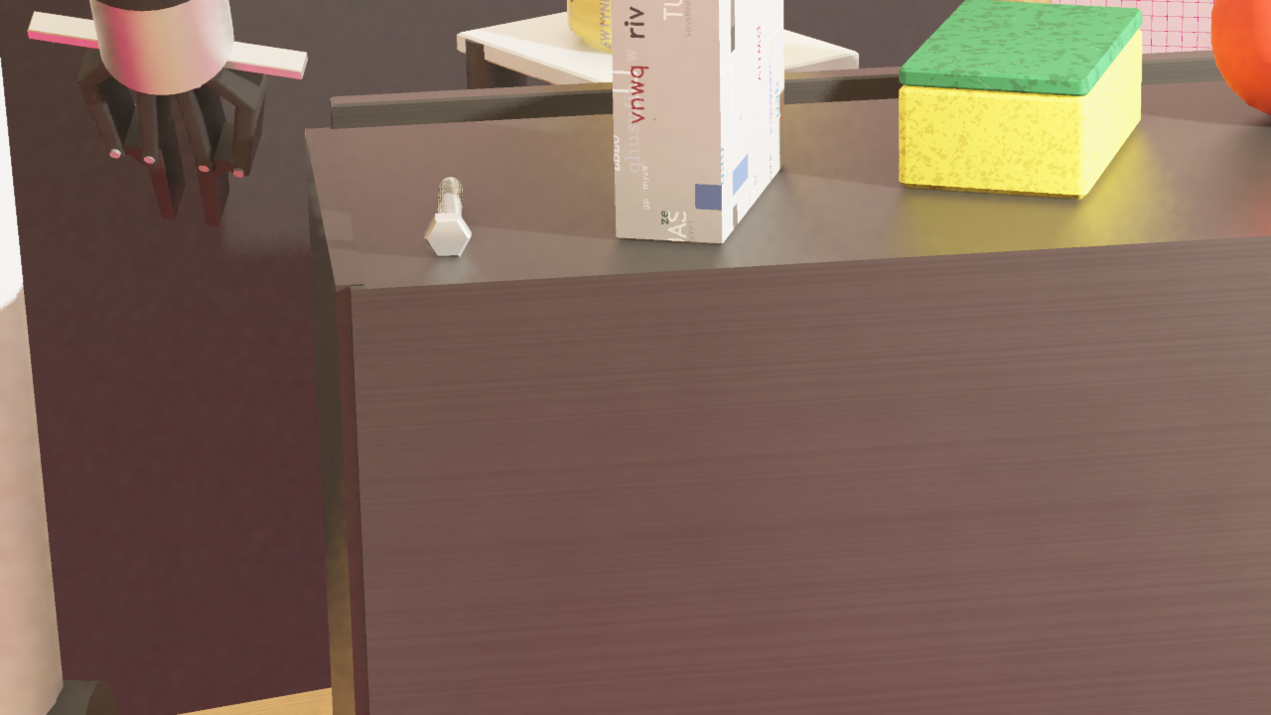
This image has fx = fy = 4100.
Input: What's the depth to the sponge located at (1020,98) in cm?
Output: The depth is 130 cm.
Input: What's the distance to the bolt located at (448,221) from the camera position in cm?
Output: The depth is 126 cm.
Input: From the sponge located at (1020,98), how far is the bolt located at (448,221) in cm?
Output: About 19 cm, straight-line.
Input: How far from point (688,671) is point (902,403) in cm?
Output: The distance is about 11 cm.
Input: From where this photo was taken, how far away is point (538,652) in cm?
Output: The depth is 128 cm.
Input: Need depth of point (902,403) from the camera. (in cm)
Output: That's 127 cm.
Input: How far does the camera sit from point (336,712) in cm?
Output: The depth is 144 cm.
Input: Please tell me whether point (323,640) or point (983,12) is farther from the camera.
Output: Point (323,640) is further.
